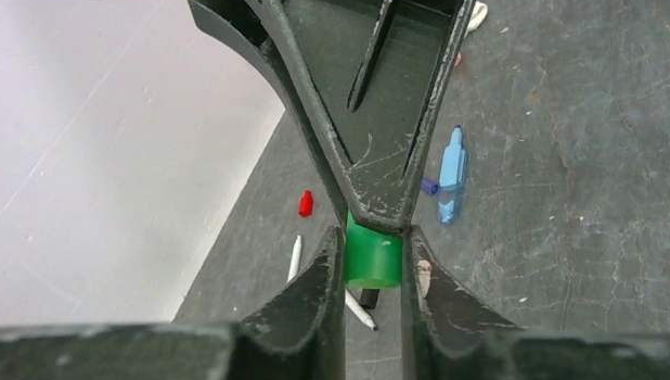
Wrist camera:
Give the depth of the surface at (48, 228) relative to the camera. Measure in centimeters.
59.6 cm
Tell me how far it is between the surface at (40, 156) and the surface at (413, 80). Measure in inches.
23.0 in
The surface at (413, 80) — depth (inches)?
5.3 in
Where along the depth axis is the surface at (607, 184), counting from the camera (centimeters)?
35.4 cm
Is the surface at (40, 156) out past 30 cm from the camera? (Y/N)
Y
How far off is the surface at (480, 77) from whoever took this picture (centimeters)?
51.7 cm
